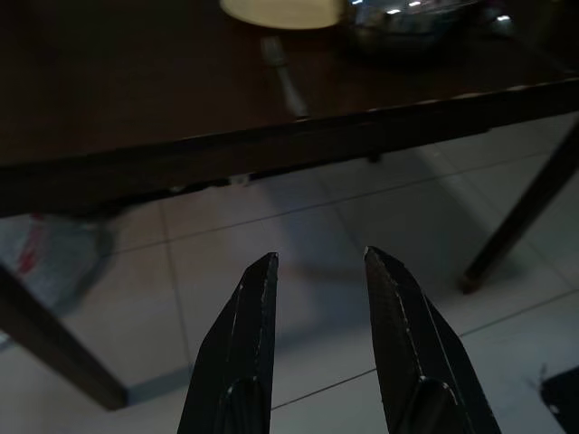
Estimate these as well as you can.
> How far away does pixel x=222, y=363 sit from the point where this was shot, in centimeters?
7.1 centimeters
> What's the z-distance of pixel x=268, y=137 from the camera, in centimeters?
38.4 centimeters
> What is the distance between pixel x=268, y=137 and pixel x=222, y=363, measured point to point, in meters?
0.332 meters
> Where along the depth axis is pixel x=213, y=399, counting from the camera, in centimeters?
6.4 centimeters
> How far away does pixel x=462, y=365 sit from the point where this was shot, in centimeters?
7.1 centimeters
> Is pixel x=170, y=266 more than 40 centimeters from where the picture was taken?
yes
